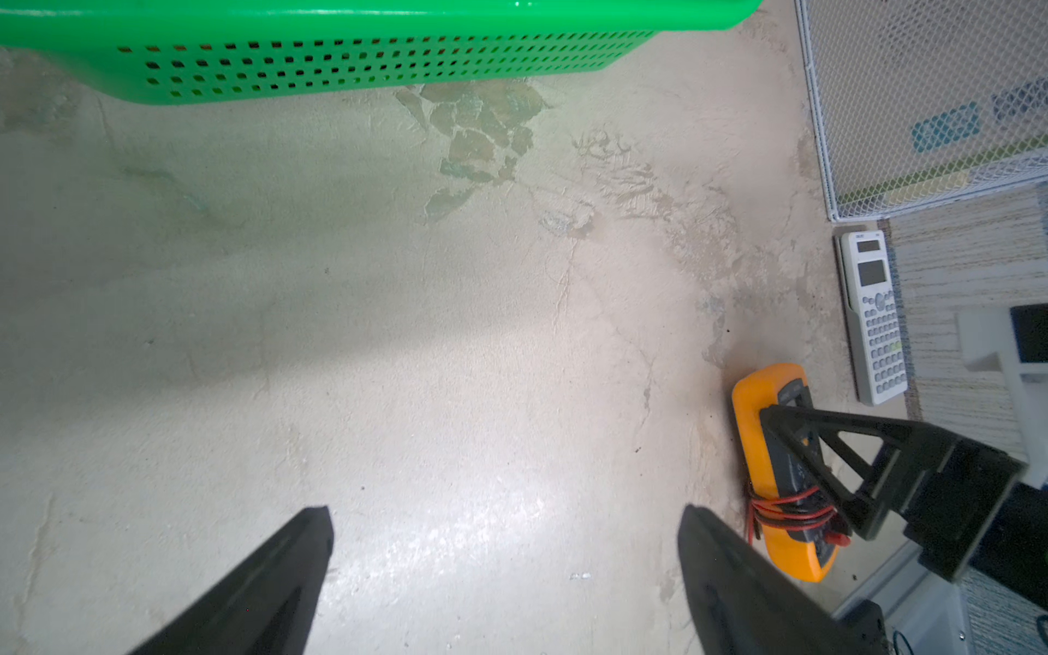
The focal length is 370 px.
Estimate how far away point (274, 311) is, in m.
0.17
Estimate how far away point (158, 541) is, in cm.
14.9
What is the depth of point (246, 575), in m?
0.07
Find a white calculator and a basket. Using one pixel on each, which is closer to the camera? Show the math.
White calculator: pixel (875, 337), depth ≈ 37.3 cm
Basket: pixel (154, 71), depth ≈ 13.0 cm
Compare the depths: 13.0 < 37.3
Closer: basket
